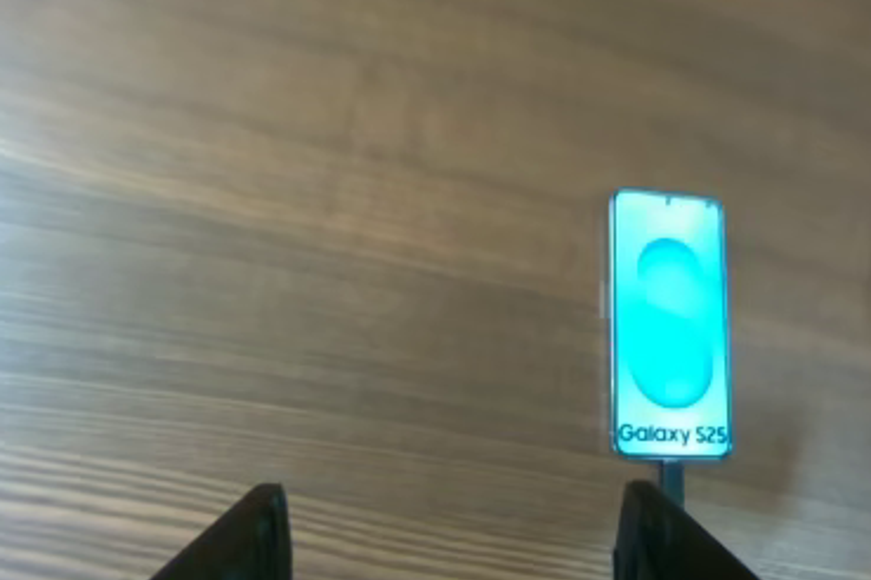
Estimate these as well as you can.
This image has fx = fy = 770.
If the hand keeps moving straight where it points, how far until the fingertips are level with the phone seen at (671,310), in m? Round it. Roughly 0.29 meters.
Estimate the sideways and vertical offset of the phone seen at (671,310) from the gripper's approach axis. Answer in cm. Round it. 12 centimeters right / 14 centimeters down.
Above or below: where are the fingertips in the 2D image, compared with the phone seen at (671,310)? Below.
